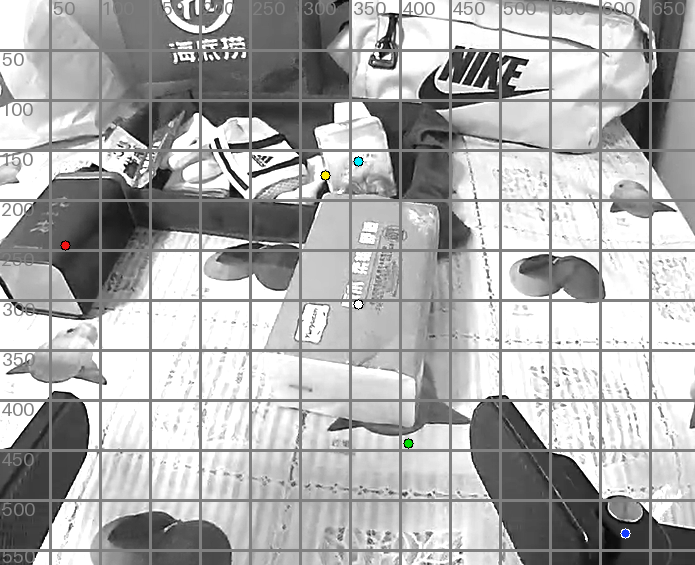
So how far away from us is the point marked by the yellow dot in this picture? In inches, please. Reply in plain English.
Around 17.2 inches.

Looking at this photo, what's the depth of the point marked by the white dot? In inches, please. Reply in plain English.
Close to 11.9 inches.

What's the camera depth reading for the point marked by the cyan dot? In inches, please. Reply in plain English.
It's 17.0 inches away.

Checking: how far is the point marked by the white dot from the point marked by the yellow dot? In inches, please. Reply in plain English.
They're about 6.8 inches apart.

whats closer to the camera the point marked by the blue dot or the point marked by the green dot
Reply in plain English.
the point marked by the blue dot

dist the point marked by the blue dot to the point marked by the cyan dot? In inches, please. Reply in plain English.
My estimate is 15.4 inches.

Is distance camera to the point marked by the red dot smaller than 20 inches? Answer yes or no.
yes

